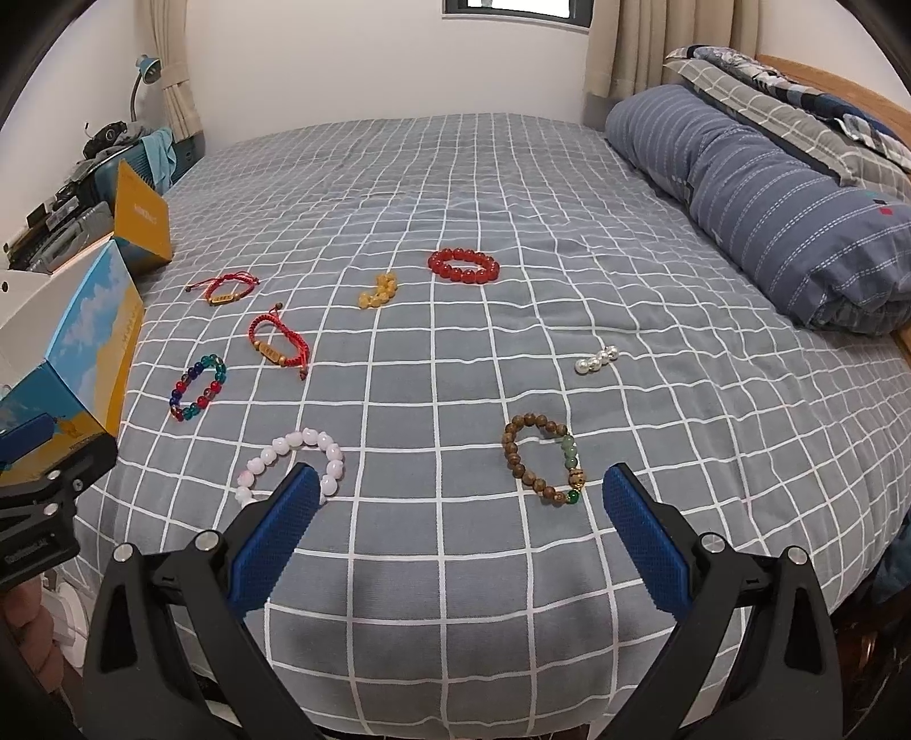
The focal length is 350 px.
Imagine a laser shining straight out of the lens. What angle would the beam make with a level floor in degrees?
47
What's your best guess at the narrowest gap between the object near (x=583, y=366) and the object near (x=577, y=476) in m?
0.06
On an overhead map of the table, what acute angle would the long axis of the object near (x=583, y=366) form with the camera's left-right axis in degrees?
28
